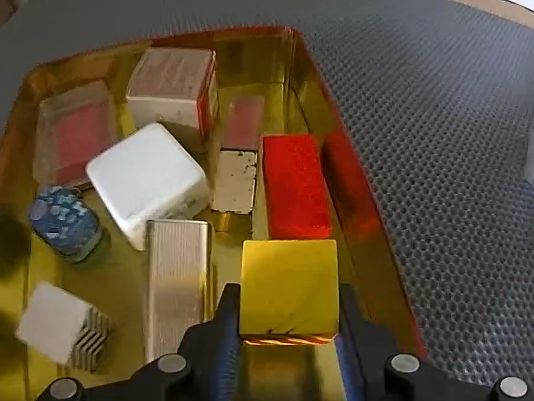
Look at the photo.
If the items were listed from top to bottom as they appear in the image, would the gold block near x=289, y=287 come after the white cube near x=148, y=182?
yes
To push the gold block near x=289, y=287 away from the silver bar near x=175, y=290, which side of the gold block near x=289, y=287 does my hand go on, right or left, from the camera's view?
left
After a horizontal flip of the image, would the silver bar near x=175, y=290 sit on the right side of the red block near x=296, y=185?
yes
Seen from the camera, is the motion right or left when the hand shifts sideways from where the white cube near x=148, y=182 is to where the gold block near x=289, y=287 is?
right
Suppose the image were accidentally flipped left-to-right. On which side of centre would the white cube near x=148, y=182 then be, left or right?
right
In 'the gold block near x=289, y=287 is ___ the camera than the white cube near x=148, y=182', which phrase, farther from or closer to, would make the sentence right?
closer to
